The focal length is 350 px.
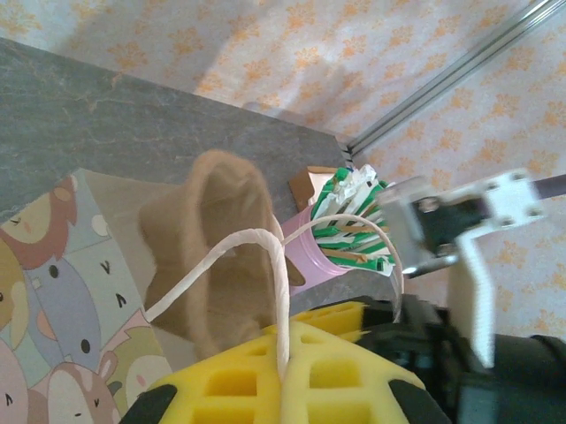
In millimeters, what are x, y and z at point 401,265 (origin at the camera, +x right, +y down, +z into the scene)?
(50, 22, 143)

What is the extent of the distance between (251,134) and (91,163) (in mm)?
325

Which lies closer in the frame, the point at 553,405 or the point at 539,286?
the point at 553,405

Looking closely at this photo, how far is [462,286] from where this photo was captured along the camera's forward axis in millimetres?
144

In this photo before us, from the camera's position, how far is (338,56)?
67.0cm

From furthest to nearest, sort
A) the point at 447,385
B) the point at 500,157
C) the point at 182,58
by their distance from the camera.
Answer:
the point at 500,157
the point at 182,58
the point at 447,385

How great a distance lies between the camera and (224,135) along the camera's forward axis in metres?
0.653

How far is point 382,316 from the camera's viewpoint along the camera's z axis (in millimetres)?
179

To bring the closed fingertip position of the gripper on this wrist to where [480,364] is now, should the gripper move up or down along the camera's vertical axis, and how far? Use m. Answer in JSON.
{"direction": "down", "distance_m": 0.020}

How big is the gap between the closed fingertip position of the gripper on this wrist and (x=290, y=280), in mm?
393

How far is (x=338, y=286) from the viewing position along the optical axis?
662mm

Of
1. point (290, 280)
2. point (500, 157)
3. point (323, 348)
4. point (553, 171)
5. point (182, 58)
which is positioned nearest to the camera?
point (323, 348)

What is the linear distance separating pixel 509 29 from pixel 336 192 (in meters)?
0.604

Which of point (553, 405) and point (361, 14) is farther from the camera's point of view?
point (361, 14)

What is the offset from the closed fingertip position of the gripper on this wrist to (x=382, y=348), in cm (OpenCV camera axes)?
(3.9, 1.8, 4.0)

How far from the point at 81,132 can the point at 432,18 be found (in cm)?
63.5

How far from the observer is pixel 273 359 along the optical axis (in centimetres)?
7.3

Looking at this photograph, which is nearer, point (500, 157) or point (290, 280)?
point (290, 280)

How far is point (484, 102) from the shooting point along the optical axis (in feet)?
2.460

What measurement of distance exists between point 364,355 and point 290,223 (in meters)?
0.403

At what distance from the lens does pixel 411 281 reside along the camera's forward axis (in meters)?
0.859

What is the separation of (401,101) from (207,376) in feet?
2.993

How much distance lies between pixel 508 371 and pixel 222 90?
64.2cm

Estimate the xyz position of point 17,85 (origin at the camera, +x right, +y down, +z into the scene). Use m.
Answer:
(-0.340, -0.166, 0.447)

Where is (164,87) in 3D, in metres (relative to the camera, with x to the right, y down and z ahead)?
(-0.202, -0.224, 0.614)

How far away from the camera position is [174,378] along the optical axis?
6.6cm

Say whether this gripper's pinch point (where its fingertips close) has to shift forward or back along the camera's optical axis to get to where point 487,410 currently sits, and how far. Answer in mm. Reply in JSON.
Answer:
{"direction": "forward", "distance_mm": 19}
